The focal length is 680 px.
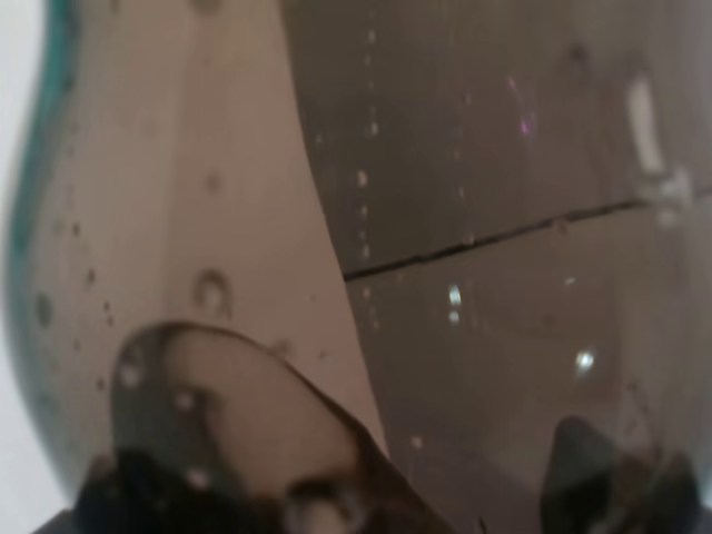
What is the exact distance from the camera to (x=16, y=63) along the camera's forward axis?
0.261m

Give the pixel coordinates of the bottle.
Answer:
(367,256)

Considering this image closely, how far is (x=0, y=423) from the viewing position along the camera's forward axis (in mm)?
227
